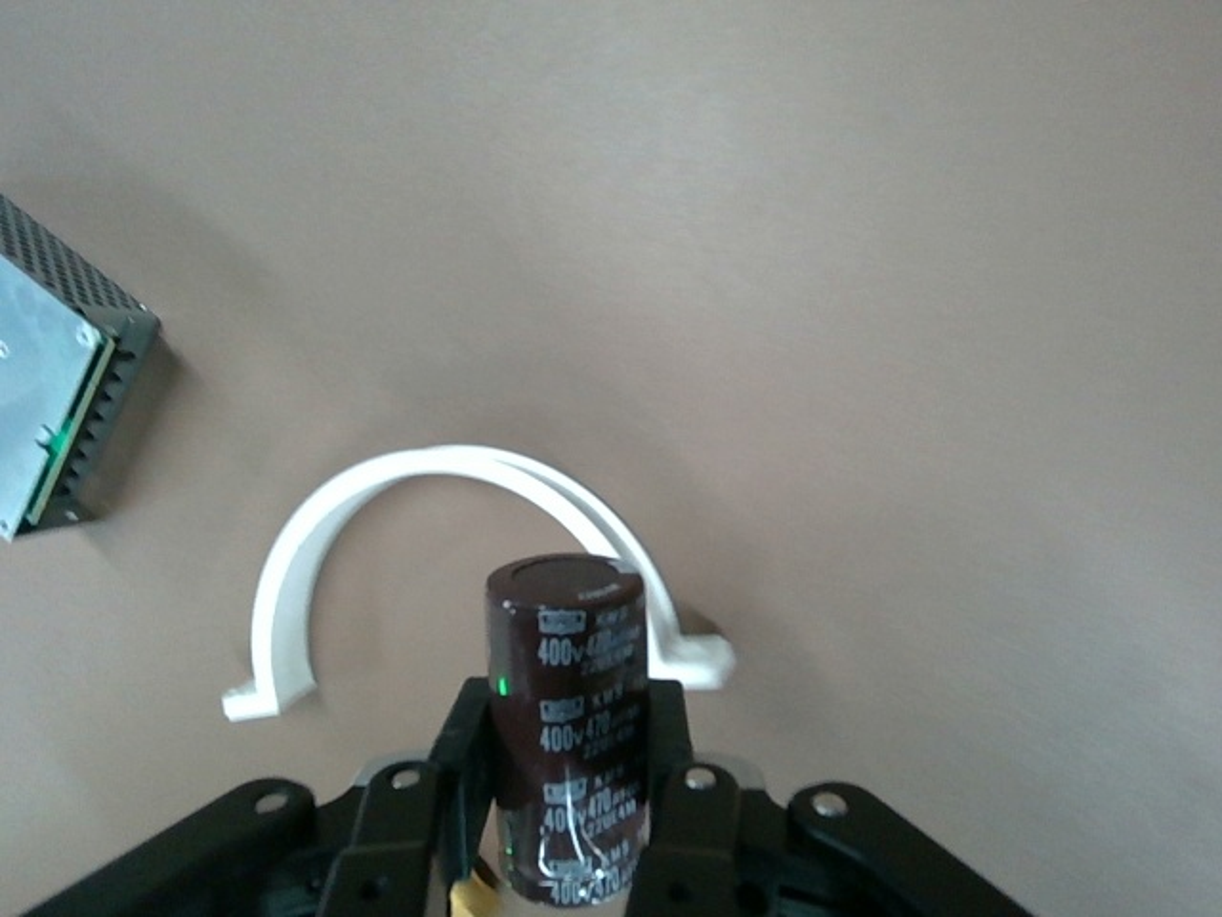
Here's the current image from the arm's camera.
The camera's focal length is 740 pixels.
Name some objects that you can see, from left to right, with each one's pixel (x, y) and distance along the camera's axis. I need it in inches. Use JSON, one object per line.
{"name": "metal power supply", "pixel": [75, 344], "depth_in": 10.6}
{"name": "white plastic arch", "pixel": [279, 639], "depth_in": 11.4}

